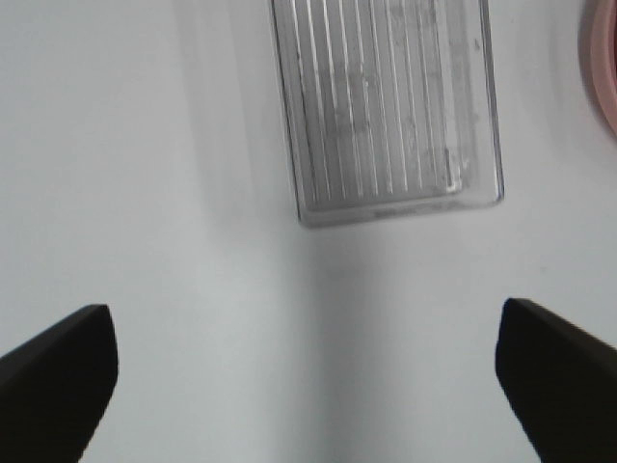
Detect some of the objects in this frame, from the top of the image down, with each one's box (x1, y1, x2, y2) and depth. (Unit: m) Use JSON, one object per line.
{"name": "clear plastic tray", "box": [273, 0, 503, 226], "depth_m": 0.342}
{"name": "pink plate", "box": [590, 0, 617, 133], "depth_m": 0.326}

